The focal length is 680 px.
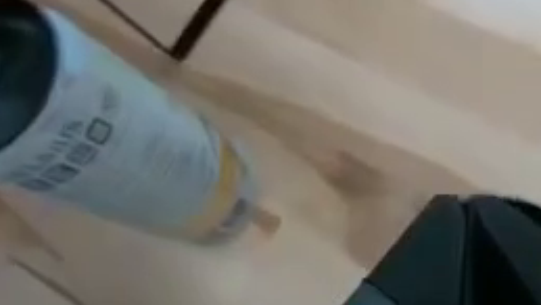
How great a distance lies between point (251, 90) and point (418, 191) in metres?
0.10

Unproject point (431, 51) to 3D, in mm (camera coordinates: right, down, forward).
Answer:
(81, -51, 334)

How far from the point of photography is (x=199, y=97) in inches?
14.75

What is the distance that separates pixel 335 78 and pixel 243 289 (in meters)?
0.11

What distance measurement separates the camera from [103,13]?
413 mm

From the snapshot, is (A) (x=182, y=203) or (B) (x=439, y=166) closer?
(A) (x=182, y=203)

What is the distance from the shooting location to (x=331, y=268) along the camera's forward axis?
323 millimetres

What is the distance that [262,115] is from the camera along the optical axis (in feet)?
1.18

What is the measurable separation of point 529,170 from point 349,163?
0.284 feet

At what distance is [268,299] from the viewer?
330 mm

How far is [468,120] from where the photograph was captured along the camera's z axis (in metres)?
0.32

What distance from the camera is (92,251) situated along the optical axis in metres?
0.37

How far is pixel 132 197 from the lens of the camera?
0.26 meters

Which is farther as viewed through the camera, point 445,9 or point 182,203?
point 445,9

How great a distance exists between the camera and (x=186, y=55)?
384 millimetres

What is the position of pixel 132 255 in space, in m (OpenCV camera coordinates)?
(-0.066, 0.051, 0.362)

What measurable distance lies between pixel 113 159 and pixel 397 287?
0.587 ft

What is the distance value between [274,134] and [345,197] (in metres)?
0.05

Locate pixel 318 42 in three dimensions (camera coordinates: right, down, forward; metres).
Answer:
(0.026, -0.058, 0.358)

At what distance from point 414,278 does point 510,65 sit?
268 millimetres

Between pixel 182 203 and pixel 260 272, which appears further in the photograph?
pixel 260 272
